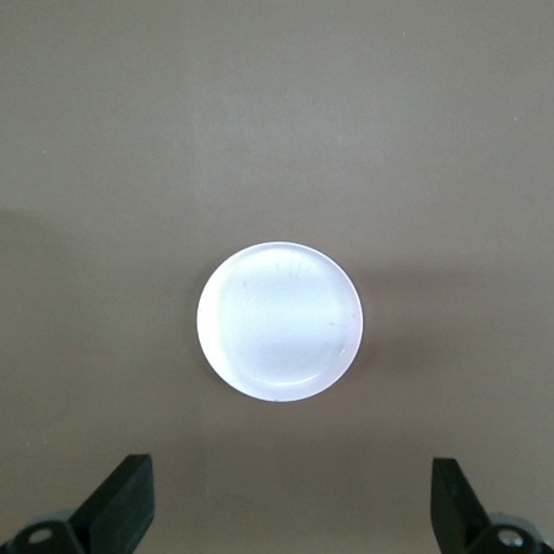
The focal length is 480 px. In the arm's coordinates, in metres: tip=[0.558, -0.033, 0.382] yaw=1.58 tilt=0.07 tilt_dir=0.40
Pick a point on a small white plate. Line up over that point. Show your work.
Small white plate: pixel (281, 321)
Going straight down, the gripper lands at: (307, 289)
Offset right in the picture ≈ -0.030 m
Offset up in the picture ≈ -0.038 m
Picture right, in the arm's axes = (cos(yaw), sin(yaw)) = (cos(1.58), sin(1.58)) = (-0.009, 1.000)
Picture up, in the arm's axes = (-sin(yaw), cos(yaw)) = (-1.000, -0.009)
Move = offset right × picture right + offset up × picture up = -0.030 × (-0.009, 1.000) + (-0.038) × (-1.000, -0.009) = (0.038, -0.030) m
New position = tip + move = (0.558, -0.033) + (0.038, -0.030) = (0.596, -0.063) m
Length of the move = √(0.038² + (-0.030)²) = 0.048 m
Already lined up (within 0.02 m)? 0.048 ≥ 0.02, so no
